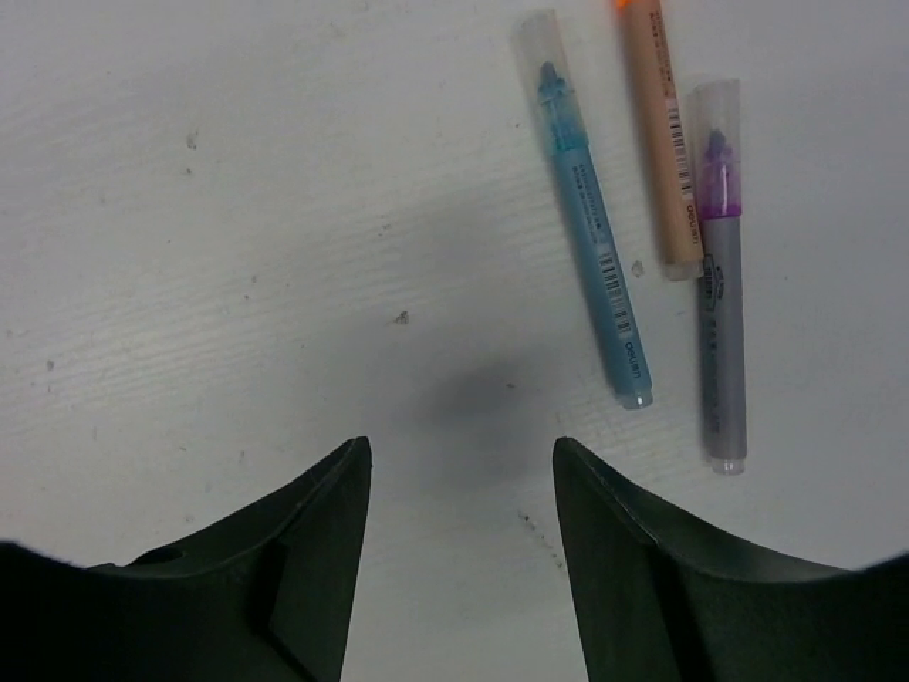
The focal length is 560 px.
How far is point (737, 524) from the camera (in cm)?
18.9
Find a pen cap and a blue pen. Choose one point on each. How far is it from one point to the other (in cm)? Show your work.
Pen cap: at (717, 142), depth ≈ 16.3 cm
Blue pen: at (537, 34), depth ≈ 16.3 cm
Difference across the image ≈ 6.2 cm
Depth difference = 16.3 - 16.3 = 0.0 cm
Total distance = sqrt(difference across the image^2 + depth difference^2) = sqrt(6.2^2 + 0.0^2) = 6.2 cm
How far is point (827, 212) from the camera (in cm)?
17.4
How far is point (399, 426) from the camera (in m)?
0.182
